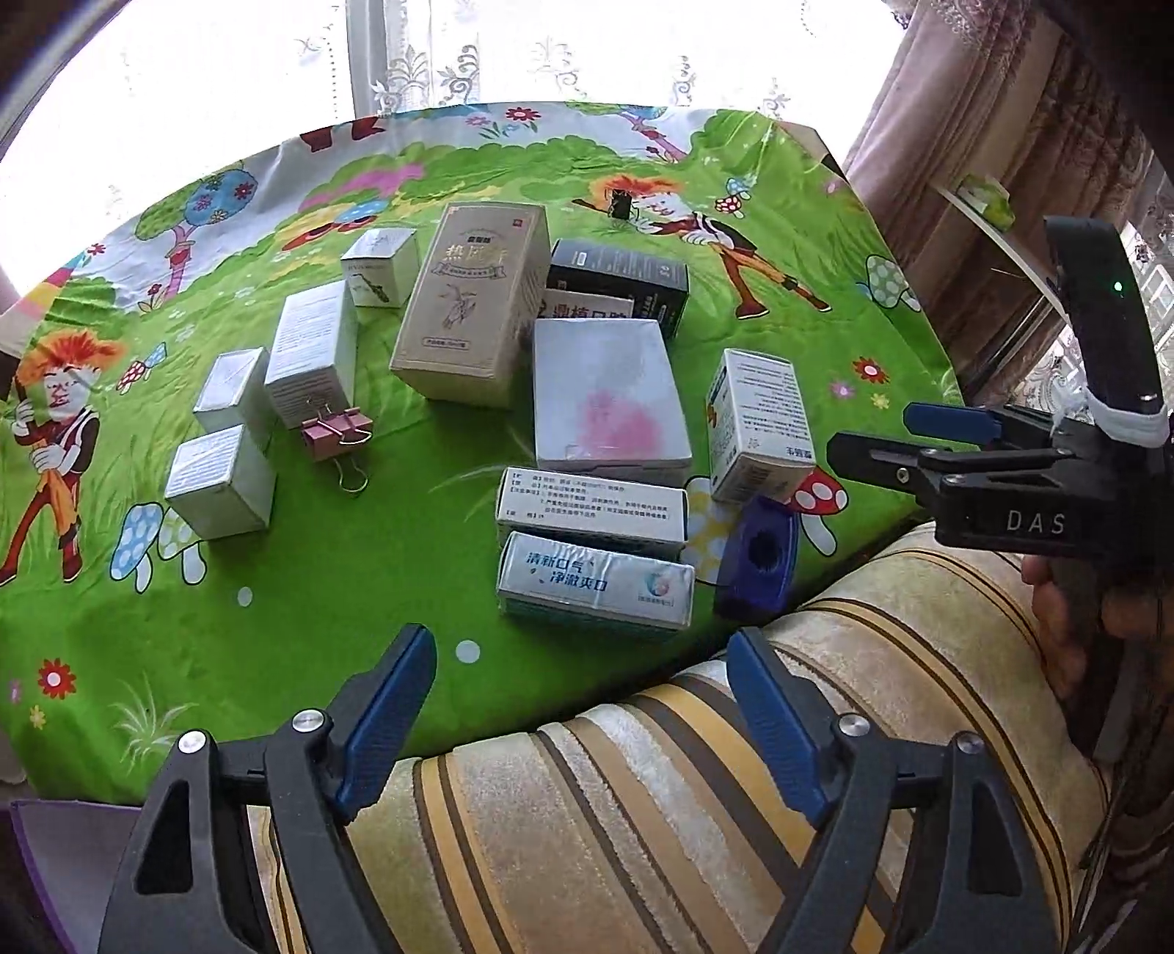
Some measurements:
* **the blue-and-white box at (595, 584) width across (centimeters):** 2.5
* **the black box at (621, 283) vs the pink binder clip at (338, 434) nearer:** pink binder clip
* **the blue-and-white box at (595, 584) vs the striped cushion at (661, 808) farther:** blue-and-white box
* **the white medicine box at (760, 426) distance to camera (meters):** 0.189
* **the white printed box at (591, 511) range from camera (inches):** 6.7
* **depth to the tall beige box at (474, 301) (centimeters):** 18.1
